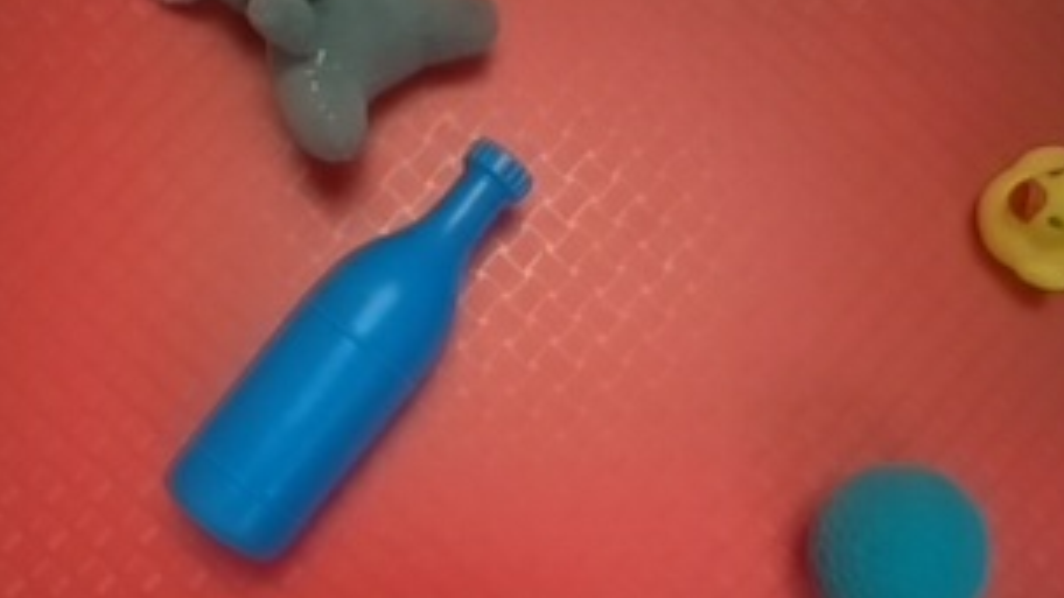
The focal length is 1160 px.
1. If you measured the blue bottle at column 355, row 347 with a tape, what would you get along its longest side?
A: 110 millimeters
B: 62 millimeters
A
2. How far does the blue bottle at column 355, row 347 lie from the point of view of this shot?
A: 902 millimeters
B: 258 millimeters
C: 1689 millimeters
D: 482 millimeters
B
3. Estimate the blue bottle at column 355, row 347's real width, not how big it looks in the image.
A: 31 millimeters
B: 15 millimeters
A
